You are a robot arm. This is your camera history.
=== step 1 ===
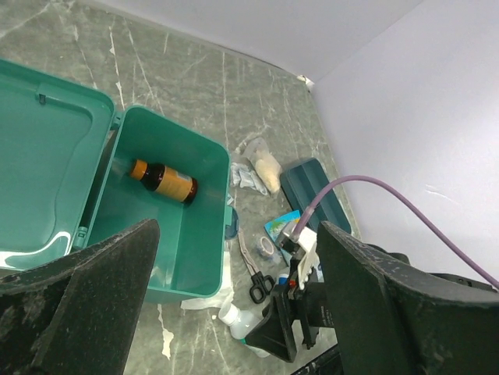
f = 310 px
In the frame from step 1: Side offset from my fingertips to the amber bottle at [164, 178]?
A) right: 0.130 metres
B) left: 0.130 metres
B
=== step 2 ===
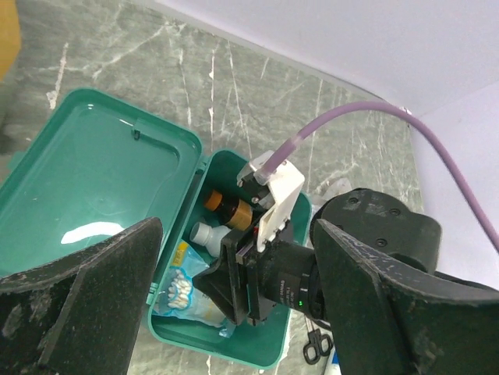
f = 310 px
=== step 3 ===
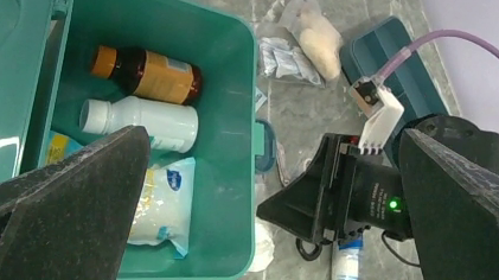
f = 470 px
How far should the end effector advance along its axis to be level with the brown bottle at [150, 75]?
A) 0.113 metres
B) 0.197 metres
B
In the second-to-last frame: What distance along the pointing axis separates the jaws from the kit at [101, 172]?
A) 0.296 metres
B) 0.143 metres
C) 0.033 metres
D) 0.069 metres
B
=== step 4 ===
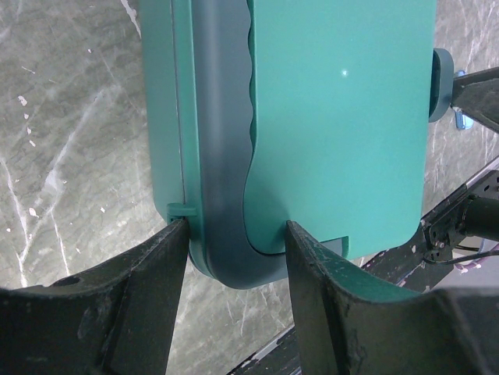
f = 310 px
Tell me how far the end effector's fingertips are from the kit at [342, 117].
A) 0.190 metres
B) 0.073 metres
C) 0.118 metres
B
